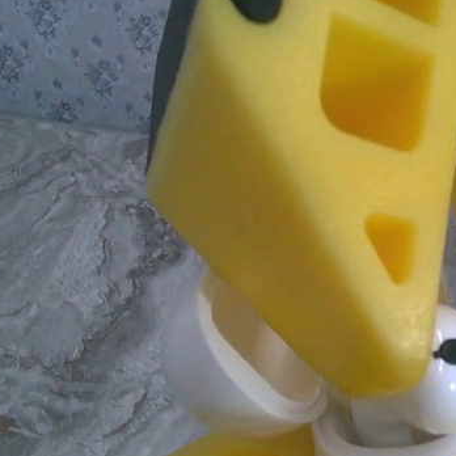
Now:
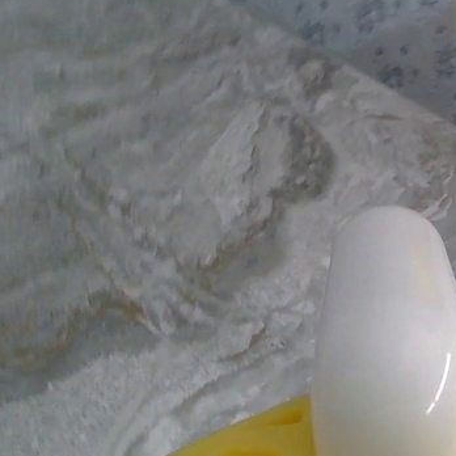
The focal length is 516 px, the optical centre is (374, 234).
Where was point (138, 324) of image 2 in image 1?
[12, 435]
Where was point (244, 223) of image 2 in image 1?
[107, 309]
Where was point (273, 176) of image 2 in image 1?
[128, 259]
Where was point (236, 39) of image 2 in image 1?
[67, 155]
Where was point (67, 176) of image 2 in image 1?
out of view
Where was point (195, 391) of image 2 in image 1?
out of view
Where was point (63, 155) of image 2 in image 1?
out of view
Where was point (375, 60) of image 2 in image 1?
hidden
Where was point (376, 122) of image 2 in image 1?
hidden
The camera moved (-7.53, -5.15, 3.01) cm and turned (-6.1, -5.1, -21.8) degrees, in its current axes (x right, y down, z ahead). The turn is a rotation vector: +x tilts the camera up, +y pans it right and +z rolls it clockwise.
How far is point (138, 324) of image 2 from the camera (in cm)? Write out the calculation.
In image 1: (12, 435)
Lens distortion: too large to triangulate
Depth by eye ≈ 31.2 cm
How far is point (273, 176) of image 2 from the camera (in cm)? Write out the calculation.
In image 1: (128, 259)
Lens distortion: small
Corrected for the turn = (128, 259) rotated by (6.1, 5.1, 21.8) degrees = (197, 123)
Parallax in x = 197 − 273 = -76 px
Pixels from centre = 197 − 374 = -177 px
Depth = (focal length × move right − pixels from centre × move ahead) ÷ parallax = (516 × (-7.53) − (-177) × 3.01) ÷ (-76) = (-3885.48 − (-532.77)) ÷ (-76) = -3352.71 ÷ (-76) = 44.1 cm
